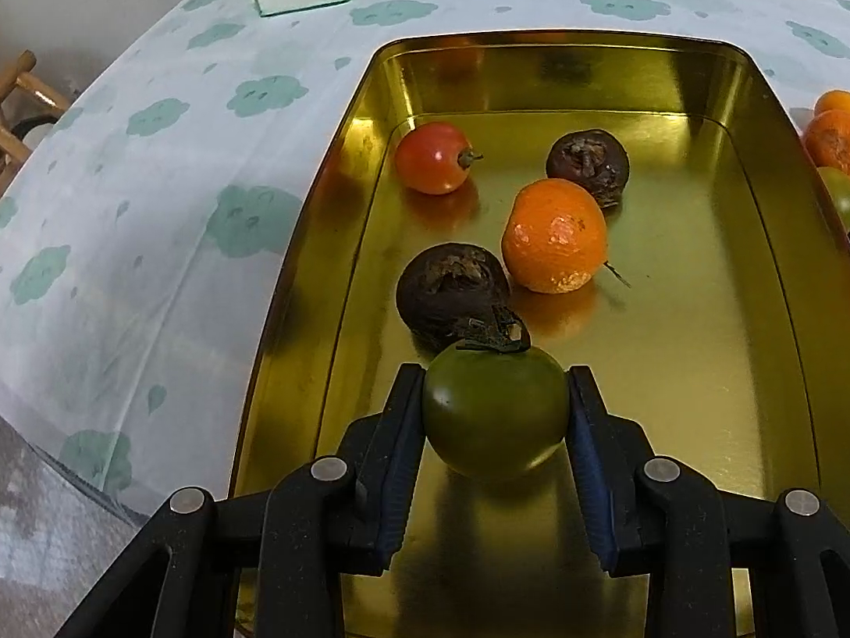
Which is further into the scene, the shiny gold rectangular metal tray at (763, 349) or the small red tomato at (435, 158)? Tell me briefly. The small red tomato.
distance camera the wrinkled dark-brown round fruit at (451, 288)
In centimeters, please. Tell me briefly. Maybe 15.3 cm.
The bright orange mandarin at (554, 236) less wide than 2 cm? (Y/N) N.
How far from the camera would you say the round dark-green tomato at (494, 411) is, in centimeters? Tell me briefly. About 10.1 cm.
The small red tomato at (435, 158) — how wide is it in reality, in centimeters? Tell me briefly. The small red tomato at (435, 158): about 3.2 cm.
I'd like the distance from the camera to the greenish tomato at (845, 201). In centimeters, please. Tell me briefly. The greenish tomato at (845, 201) sits about 15.9 cm away.
